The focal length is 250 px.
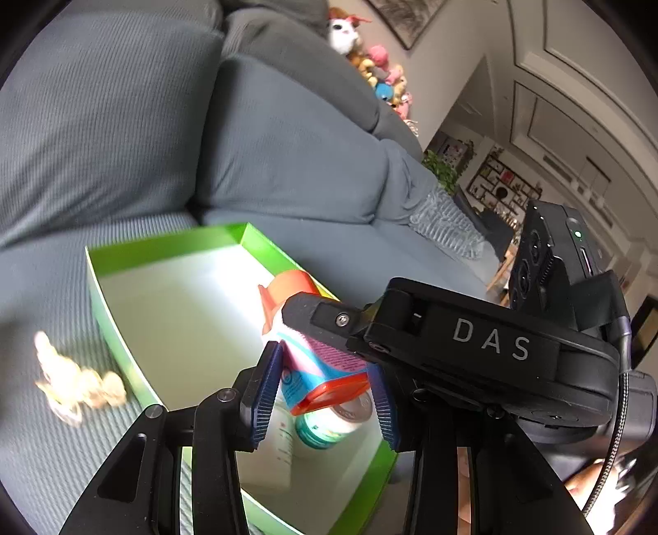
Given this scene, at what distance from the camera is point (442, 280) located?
2.763 ft

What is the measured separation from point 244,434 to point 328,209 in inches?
26.32

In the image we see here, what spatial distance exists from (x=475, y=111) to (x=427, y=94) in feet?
8.137

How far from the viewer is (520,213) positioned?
124.03 inches

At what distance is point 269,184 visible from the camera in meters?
0.505

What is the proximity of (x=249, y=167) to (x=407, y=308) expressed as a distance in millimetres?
489

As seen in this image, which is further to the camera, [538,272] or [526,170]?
[526,170]

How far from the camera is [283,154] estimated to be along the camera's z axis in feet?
1.614

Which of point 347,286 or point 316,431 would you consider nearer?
point 316,431

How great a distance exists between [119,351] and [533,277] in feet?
0.806

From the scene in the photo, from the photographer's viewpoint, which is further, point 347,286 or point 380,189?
point 380,189

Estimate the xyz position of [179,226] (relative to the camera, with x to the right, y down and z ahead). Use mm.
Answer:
(-234, -89, 353)

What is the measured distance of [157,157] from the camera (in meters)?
0.279

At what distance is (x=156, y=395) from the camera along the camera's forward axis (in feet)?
0.327

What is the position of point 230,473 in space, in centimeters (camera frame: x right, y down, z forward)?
(-2.4, 4.9, 4.8)

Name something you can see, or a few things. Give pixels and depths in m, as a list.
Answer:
- silver lid [357, 409]: 0.147 m
- grey-blue fabric sofa [288, 157]: 0.506 m

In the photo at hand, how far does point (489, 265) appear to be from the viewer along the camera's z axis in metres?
1.199

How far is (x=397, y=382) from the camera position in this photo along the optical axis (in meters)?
0.083
